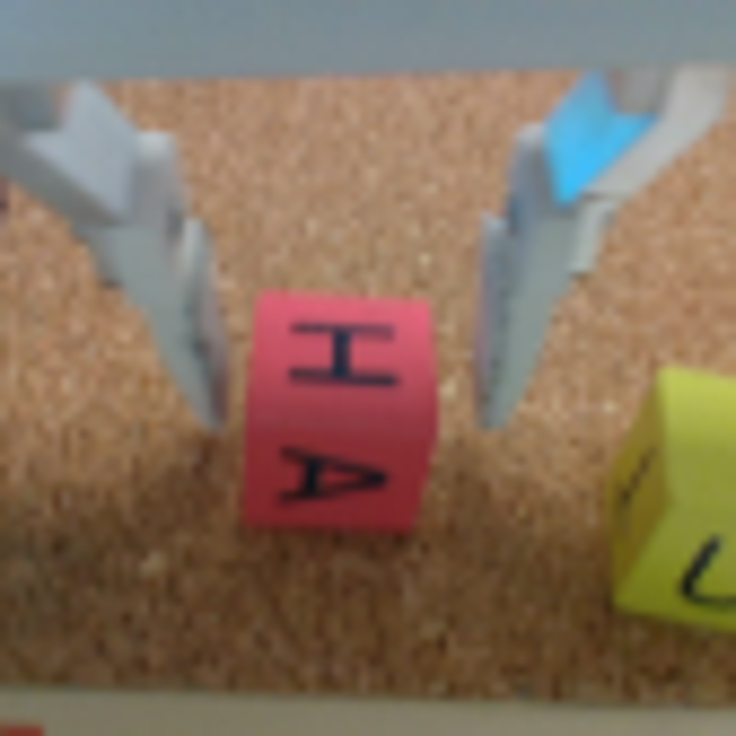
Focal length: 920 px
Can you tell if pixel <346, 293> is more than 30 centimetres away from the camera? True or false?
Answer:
False.
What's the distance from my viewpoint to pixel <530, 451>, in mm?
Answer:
Roughly 214 millimetres.
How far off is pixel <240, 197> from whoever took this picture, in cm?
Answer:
Roughly 26.6 centimetres.
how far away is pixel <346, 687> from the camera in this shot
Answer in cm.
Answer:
Roughly 17.1 centimetres.
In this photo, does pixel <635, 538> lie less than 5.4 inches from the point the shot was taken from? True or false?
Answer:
False.
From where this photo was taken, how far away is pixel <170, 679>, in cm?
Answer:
Roughly 16.8 centimetres.
